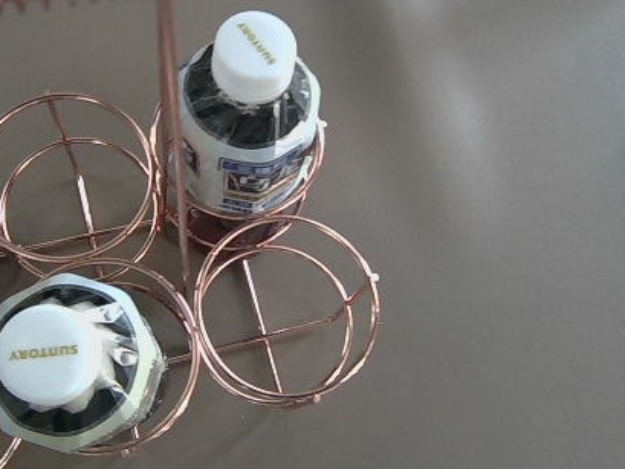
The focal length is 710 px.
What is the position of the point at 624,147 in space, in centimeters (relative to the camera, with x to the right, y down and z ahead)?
(22.4, -6.3, 52.7)

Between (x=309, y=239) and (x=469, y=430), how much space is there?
15.3 cm

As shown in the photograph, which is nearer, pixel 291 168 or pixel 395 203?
pixel 291 168

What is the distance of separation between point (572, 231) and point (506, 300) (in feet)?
0.235

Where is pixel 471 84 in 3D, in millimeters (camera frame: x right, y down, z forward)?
(114, -108, 519)

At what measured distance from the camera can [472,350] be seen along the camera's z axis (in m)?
0.462

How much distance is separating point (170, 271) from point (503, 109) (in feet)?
0.866

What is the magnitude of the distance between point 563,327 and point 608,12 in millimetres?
255

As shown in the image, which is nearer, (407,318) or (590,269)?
(407,318)

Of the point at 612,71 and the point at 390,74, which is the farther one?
the point at 612,71

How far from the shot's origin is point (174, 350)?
0.428m

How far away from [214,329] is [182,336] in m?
0.020

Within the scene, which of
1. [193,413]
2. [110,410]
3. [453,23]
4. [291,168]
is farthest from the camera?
[453,23]

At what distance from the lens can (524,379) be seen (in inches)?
18.22

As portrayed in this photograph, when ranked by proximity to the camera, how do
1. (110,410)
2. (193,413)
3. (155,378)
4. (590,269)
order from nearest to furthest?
(110,410), (155,378), (193,413), (590,269)

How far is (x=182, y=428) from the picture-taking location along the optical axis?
1.366 feet

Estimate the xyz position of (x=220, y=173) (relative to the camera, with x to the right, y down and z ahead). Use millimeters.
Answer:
(-39, -26, 298)

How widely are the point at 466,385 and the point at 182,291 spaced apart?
18.7 centimetres

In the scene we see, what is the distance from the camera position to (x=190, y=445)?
0.414 metres

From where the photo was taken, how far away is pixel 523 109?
521 mm

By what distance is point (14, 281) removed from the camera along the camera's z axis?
16.54 inches

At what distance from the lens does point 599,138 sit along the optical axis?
525 millimetres

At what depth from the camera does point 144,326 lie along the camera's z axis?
0.874ft
